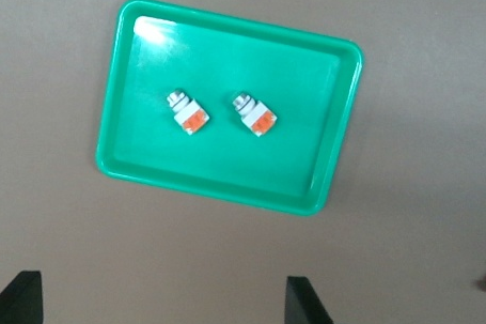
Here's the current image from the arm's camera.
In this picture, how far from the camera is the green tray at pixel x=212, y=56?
I'd say 58cm.
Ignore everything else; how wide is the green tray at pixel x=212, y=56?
About 33cm, judging by the image.
